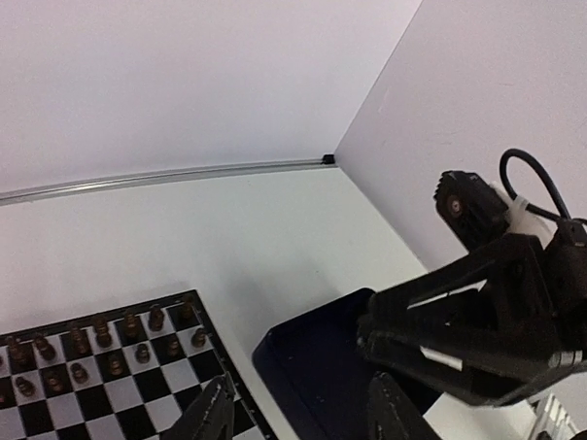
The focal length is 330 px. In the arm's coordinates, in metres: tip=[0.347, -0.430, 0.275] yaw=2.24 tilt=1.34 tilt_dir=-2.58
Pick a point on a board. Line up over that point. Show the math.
Board: pixel (111, 416)
Spot straight below the gripper: below the picture
Error right in the picture ~ -0.079 m
Error up in the picture ~ 0.027 m
Picture right, in the arm's axes = (cos(yaw), sin(yaw)) = (cos(2.24), sin(2.24)) = (-0.620, 0.784)
Picture up, in the arm's axes = (-sin(yaw), cos(yaw)) = (-0.784, -0.620)
Move = error right * picture right + error up * picture up = -0.079 * (-0.620, 0.784) + 0.027 * (-0.784, -0.620) = (0.028, -0.079) m
Target = tip + move = (0.347, -0.430) + (0.028, -0.079) = (0.375, -0.509) m
Length of the move = sqrt(0.028**2 + (-0.079)**2) = 0.084 m
Lined up before the move (within 0.02 m)? 0.084 >= 0.02, so no
